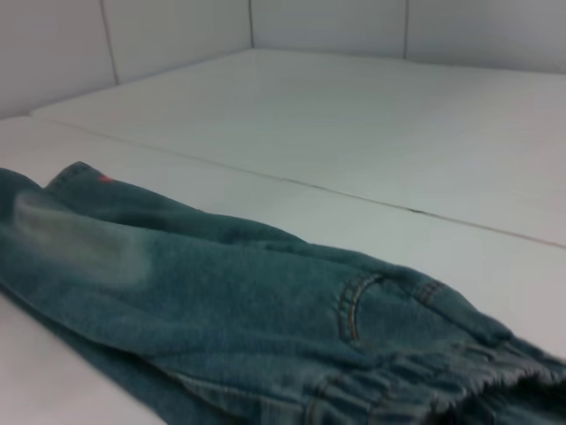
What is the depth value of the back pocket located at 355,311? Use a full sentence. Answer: In this image, the depth of the back pocket located at 355,311 is roughly 12.9 in.
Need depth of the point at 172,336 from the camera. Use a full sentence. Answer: As far as I can tell, the point at 172,336 is 12.3 in from the camera.
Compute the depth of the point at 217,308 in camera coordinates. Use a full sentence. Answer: The image puts the point at 217,308 at a depth of 13.6 in.
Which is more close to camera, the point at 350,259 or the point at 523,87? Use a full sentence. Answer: In this photo, of the point at 350,259 and the point at 523,87, the one closer to the camera is the point at 350,259.
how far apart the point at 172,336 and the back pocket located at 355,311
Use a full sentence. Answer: The actual distance between the point at 172,336 and the back pocket located at 355,311 is close to 4.3 in.
